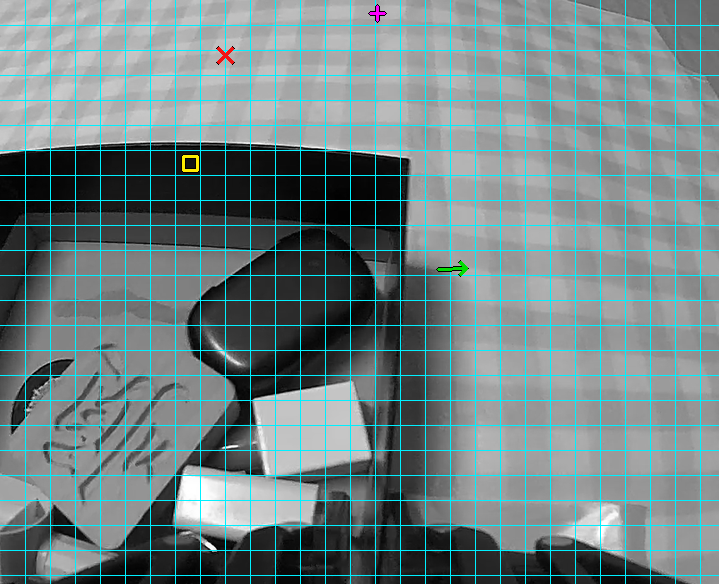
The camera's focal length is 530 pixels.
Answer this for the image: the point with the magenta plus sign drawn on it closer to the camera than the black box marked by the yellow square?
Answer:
no
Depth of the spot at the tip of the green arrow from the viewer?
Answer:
about 0.250m
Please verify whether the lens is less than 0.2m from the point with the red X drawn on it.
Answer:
no
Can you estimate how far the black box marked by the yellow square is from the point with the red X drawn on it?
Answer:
about 0.178m
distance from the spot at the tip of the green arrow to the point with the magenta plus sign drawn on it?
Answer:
about 0.233m
